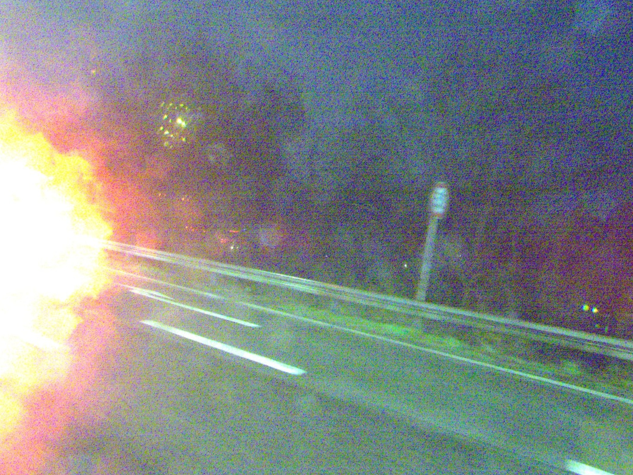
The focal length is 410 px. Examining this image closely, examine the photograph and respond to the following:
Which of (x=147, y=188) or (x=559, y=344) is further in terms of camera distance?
(x=147, y=188)

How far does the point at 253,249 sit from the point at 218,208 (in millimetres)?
2627

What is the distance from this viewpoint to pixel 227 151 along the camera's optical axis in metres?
19.6

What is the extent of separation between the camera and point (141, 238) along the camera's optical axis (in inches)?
863

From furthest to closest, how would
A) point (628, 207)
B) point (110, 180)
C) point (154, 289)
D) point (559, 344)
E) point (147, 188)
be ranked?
point (110, 180), point (147, 188), point (628, 207), point (154, 289), point (559, 344)

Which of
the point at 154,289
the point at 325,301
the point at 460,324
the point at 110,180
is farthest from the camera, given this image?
the point at 110,180

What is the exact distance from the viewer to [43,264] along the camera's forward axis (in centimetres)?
686

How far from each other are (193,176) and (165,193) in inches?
134

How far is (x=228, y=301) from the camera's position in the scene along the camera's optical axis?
1037cm

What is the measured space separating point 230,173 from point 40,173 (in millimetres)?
13782

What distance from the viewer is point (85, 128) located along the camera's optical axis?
22.0m

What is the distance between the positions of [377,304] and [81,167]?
20324mm

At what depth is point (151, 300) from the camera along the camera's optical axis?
8953 millimetres

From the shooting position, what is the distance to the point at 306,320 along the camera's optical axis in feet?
29.8

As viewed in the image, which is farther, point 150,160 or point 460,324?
point 150,160

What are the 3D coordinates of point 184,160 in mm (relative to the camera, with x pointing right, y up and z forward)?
(-6867, 3835, 22104)

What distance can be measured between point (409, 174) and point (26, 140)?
4212 cm

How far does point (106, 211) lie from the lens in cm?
2346

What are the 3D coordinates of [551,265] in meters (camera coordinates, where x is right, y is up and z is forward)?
(6.59, -0.76, 11.27)

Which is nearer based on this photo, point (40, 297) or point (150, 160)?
point (40, 297)

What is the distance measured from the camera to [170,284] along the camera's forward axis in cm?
1166

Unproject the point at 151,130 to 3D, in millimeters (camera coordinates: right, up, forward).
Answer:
(-7429, 4643, 19207)

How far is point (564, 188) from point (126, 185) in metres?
19.5
